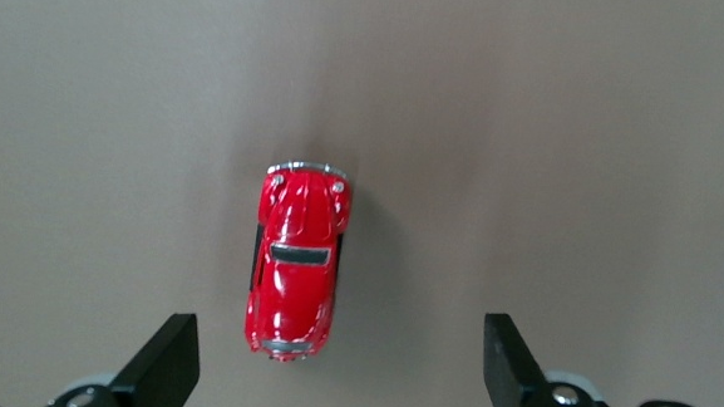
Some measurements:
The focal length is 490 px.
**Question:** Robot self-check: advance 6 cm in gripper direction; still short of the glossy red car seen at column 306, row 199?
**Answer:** Yes

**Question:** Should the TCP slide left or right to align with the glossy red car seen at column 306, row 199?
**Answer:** Easy: left.

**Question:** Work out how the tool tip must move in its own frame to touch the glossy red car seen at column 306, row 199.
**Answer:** It's 2.3 cm left, 2.5 cm up and 8.1 cm forward.

